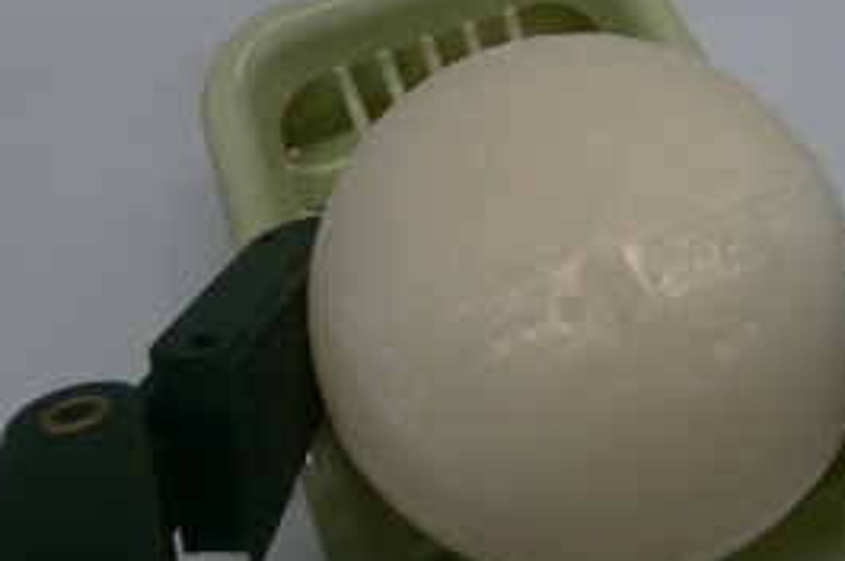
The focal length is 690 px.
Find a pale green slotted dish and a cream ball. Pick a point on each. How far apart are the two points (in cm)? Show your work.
Pale green slotted dish: at (320, 62), depth ≈ 12.9 cm
Cream ball: at (588, 288), depth ≈ 6.4 cm
Difference in the image plane ≈ 5.5 cm
Depth difference = 12.9 - 6.4 = 6.5 cm
Distance = √(difference in the image plane² + depth difference²) = √(5.5² + 6.5²) = 8.5 cm
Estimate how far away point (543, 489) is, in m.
0.06
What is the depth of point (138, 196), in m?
0.15
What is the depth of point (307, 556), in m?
0.12
